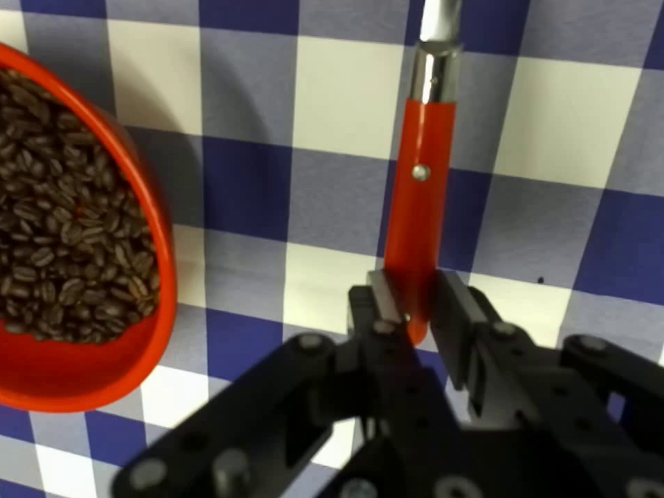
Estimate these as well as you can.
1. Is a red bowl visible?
Yes
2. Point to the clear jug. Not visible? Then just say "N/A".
N/A
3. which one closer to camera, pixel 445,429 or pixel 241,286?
pixel 445,429
